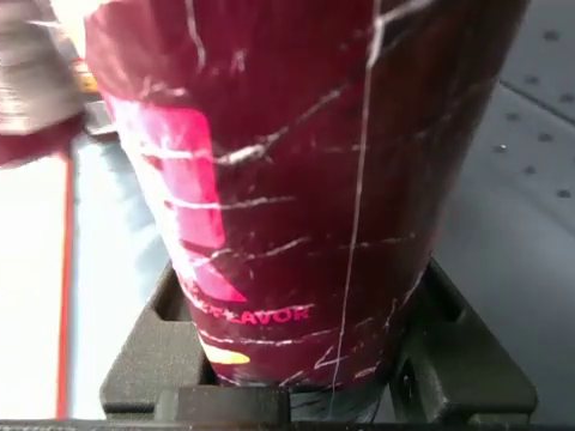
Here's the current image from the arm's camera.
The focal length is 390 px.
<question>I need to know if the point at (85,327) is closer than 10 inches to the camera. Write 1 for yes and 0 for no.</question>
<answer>1</answer>
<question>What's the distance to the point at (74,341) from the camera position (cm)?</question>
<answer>21.2 centimetres, roughly.</answer>
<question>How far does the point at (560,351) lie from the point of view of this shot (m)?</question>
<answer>Looks like 0.190 metres.</answer>
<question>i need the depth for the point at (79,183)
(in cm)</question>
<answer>The point at (79,183) sits about 30.7 centimetres away.</answer>
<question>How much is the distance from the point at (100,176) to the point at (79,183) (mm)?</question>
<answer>Roughly 17 millimetres.</answer>
